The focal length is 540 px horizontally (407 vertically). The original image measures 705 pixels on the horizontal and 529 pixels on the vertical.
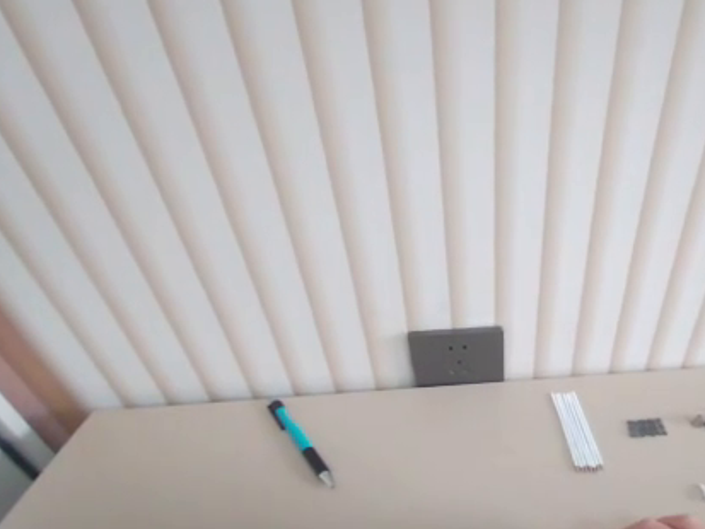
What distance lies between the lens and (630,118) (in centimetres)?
84.9

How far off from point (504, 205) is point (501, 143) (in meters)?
0.162

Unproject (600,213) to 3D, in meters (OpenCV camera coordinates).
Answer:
(0.488, -0.136, 0.987)

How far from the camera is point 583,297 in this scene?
1136 mm

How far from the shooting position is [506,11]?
0.801m

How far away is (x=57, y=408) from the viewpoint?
0.629m

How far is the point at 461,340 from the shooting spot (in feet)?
1.615

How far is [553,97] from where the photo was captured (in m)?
0.864

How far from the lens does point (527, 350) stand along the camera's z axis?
48.83 inches

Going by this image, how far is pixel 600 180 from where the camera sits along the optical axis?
93.9cm

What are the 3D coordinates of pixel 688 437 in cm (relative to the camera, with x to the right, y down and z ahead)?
(28.4, 19.8, 40.2)

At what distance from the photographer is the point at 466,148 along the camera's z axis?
38.03 inches

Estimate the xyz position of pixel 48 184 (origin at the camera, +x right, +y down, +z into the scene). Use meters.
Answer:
(-0.519, -0.193, 1.177)

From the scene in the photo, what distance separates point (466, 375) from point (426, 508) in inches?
6.48
